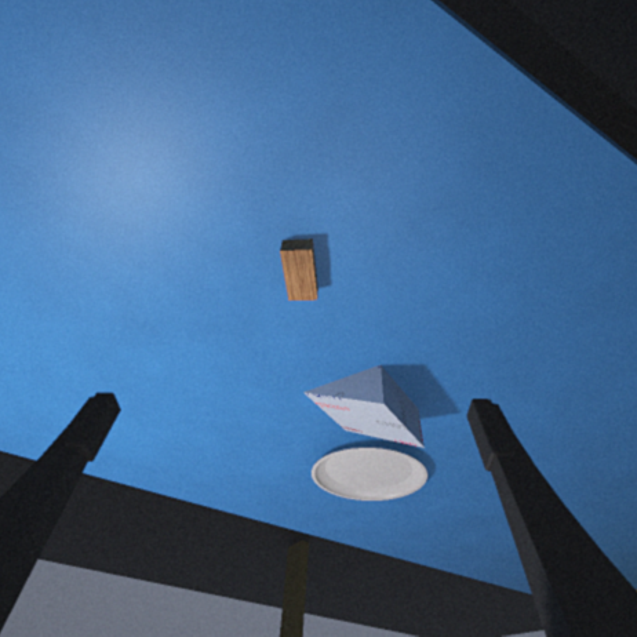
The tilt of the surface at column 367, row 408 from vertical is 64 degrees.
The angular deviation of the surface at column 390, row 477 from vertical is 90 degrees.
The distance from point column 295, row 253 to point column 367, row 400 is 16.4 cm.
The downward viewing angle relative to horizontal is 46 degrees.
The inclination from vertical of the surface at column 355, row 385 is 0 degrees.
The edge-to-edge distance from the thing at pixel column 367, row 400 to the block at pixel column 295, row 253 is 11.3 cm.
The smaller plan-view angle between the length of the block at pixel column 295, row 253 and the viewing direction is 8 degrees.
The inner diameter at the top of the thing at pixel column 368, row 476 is 14.3 cm.
